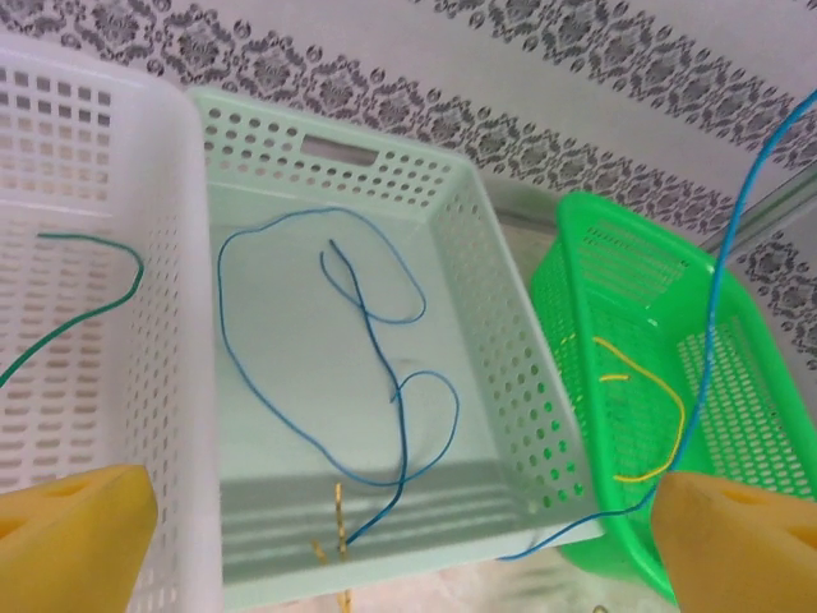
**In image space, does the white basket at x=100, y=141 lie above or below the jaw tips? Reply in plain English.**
The white basket at x=100, y=141 appears above the jaw tips in the shot.

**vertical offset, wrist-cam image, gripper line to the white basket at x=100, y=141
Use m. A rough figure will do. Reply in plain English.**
You need 0.03 m up.

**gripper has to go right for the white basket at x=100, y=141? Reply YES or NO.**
NO

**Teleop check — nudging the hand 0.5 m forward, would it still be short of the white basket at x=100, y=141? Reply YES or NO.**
NO

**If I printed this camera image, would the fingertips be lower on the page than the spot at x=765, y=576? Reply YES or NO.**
NO.

